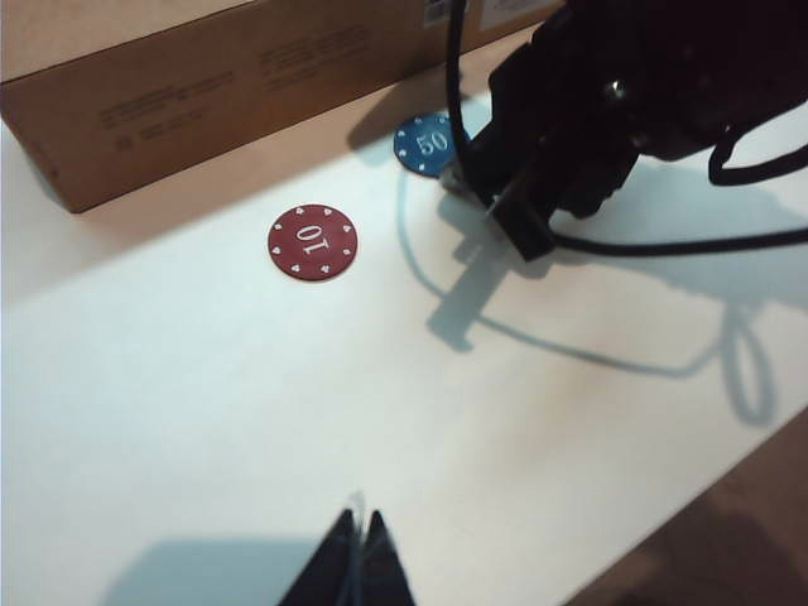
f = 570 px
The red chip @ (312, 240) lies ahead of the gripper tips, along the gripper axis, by 16.9 centimetres.
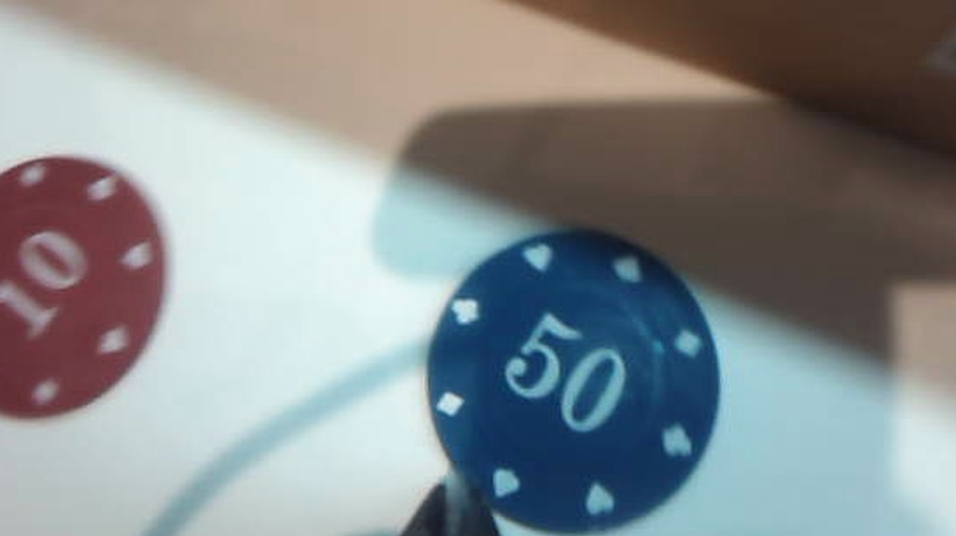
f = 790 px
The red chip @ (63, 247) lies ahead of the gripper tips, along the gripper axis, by 3.4 centimetres.
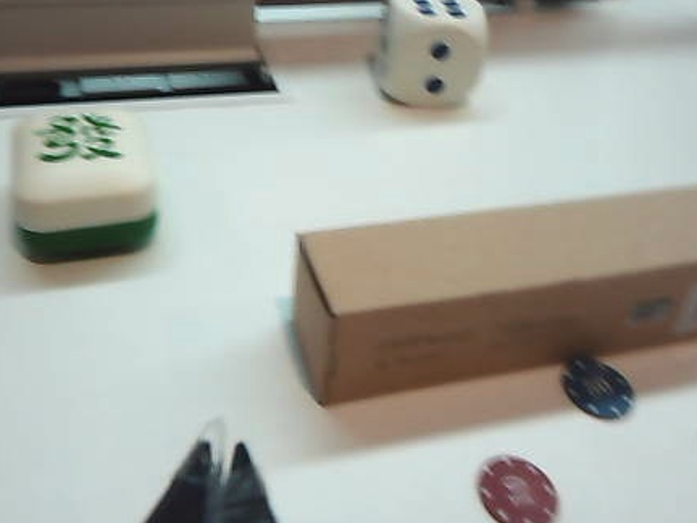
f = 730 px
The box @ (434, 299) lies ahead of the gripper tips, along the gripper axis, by 23.1 centimetres.
